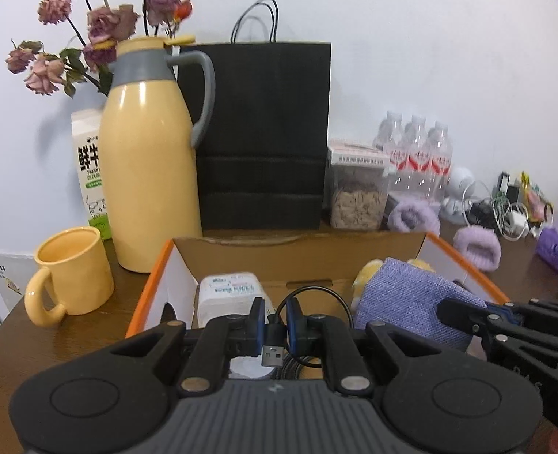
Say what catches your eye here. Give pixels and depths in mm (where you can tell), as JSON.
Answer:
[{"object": "black usb cable", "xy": [274, 334]}, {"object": "white pack", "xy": [230, 293], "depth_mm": 234}, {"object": "open cardboard box", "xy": [350, 245], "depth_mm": 318}]

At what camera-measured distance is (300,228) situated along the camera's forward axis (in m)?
0.485

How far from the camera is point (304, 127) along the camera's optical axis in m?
0.420

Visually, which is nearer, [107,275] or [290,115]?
[107,275]

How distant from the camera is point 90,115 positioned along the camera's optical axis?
1.151ft

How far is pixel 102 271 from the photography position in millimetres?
274

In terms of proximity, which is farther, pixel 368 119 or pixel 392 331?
pixel 368 119

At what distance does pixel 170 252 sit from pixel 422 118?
54.4cm

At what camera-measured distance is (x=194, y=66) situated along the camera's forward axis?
1.255ft

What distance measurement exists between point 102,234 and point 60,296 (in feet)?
0.647

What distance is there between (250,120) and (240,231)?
0.190 metres

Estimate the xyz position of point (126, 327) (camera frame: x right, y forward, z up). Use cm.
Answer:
(-16.4, 24.7, -10.7)

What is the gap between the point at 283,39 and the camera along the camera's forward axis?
1.476ft

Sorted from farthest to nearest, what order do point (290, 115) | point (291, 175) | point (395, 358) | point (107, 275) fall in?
point (291, 175)
point (290, 115)
point (107, 275)
point (395, 358)

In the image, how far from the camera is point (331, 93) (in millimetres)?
502

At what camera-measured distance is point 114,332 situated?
0.237 meters

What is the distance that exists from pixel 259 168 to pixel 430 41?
49.8 centimetres

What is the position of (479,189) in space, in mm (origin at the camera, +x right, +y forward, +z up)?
(547, 593, 108)
